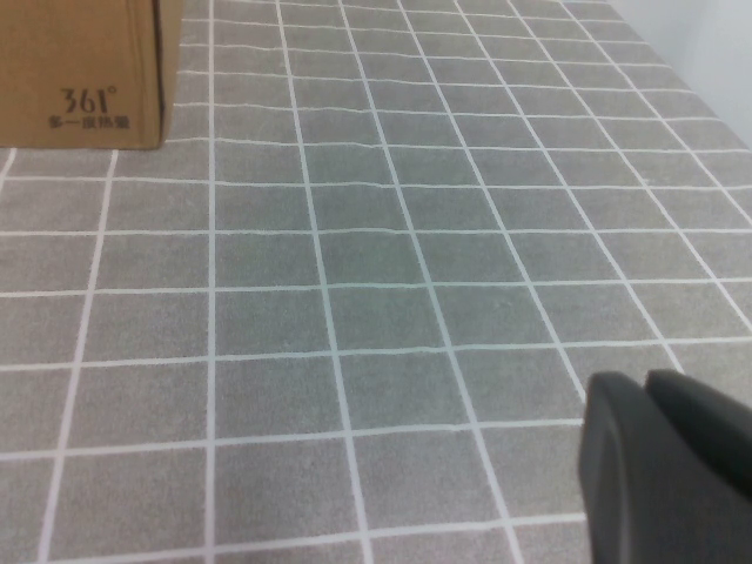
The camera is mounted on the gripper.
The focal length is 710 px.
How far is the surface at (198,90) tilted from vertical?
Approximately 90 degrees.

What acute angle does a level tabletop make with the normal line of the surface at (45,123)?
Approximately 1 degree.

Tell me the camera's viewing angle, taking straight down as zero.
Approximately 49 degrees.

